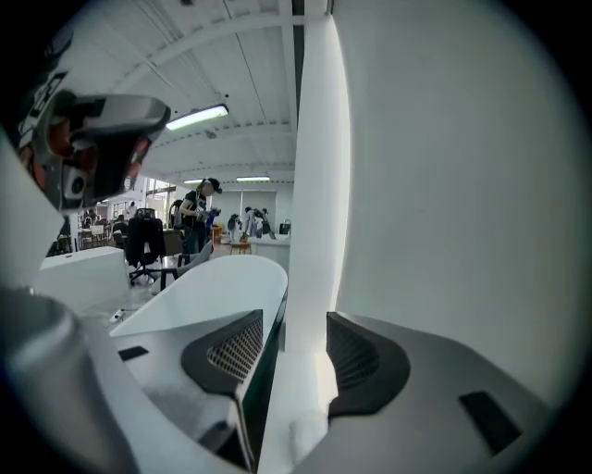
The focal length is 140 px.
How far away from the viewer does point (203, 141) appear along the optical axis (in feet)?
7.916

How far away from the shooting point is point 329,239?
44.8cm

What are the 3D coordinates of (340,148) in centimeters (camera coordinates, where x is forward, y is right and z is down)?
(41.5, 15.1, -30.8)

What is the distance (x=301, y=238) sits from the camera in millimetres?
459

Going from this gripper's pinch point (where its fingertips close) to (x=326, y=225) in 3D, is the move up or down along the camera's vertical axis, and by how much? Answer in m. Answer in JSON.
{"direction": "up", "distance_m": 0.098}

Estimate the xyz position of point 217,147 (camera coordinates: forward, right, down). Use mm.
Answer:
(2807, -1915, -2245)

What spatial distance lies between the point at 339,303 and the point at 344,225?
257 millimetres

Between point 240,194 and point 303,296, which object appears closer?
point 303,296

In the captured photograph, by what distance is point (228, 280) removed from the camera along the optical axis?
901 millimetres

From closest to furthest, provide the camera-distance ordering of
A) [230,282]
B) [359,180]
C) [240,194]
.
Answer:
[359,180] < [230,282] < [240,194]

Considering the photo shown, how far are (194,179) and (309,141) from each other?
562.4 centimetres

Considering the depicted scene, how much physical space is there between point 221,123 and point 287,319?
10.489 ft

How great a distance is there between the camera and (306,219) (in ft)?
1.494

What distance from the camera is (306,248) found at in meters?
0.459

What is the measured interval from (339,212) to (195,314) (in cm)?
92.9

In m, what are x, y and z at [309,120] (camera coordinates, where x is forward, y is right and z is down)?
(0.420, 0.048, -0.433)

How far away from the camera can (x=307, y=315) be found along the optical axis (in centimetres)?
46.4

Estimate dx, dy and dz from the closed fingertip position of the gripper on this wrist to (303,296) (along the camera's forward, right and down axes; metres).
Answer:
(0.356, 0.034, 0.145)

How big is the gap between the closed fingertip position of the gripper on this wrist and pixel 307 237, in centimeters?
35.8

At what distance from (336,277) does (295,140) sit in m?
2.837

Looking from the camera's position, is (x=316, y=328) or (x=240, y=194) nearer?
(x=316, y=328)

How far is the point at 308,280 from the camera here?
1.511 feet

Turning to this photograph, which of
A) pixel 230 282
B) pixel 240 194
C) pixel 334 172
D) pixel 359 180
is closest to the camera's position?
pixel 359 180

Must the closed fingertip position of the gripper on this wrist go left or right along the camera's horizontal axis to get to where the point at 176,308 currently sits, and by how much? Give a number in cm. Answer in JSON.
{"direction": "left", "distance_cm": 65.1}

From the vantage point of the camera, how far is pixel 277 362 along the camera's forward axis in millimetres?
417

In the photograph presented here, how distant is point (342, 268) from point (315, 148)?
41.3 centimetres

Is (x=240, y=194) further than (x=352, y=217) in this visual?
Yes
